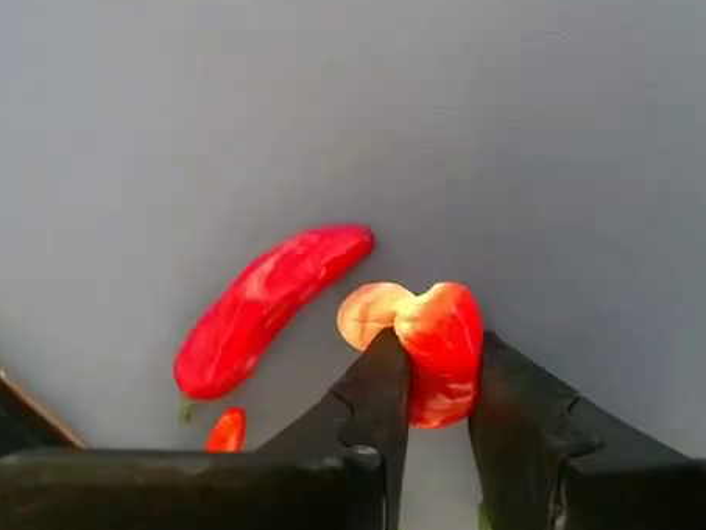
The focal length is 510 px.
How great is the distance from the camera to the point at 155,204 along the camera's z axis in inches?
4.91

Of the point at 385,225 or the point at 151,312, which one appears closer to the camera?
the point at 385,225

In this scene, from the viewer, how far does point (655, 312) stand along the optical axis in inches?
3.92

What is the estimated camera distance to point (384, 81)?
0.101 meters

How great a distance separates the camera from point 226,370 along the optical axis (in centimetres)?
11.8

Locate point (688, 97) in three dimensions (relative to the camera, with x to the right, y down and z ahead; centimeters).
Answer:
(6.0, -3.0, 8.7)

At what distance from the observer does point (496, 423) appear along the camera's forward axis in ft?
0.241

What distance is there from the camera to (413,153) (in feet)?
0.340

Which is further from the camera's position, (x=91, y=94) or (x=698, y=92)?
(x=91, y=94)

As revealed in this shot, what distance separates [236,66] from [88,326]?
0.277 feet

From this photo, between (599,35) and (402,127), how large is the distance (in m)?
0.039

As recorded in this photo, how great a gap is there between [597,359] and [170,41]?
0.115 meters

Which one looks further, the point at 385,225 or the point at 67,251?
the point at 67,251

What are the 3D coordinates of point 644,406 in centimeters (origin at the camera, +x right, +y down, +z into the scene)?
(6.3, 3.1, 10.6)

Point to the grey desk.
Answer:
[575,151]

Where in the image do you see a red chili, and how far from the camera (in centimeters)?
(268, 304), 11.4 centimeters

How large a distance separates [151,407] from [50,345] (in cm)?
3.5

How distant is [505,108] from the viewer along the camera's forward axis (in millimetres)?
96

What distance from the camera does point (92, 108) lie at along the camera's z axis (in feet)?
0.398
